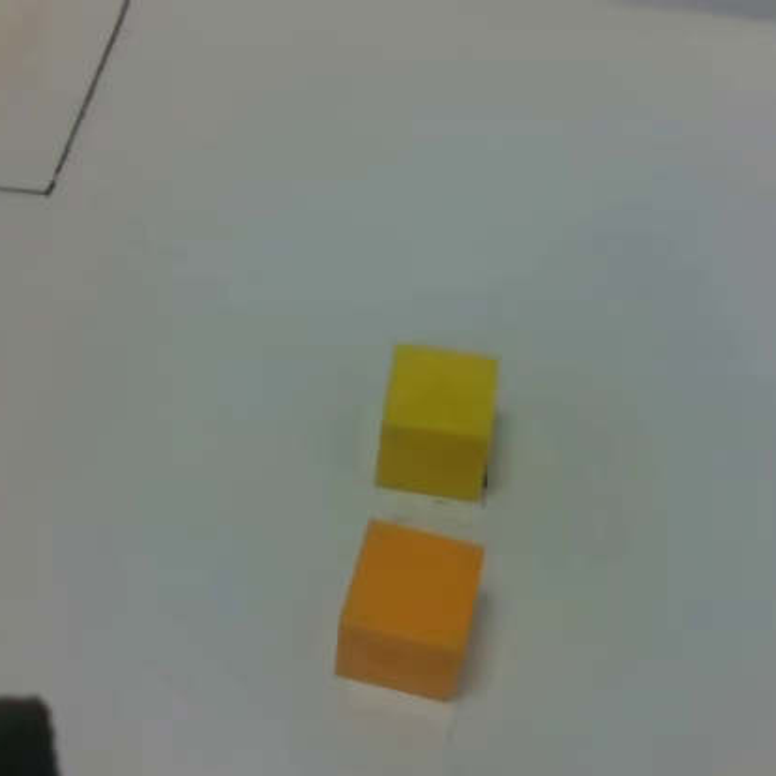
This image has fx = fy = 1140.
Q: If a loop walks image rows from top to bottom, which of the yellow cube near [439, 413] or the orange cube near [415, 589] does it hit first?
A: The yellow cube
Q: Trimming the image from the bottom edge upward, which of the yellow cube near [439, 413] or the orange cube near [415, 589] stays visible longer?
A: The yellow cube
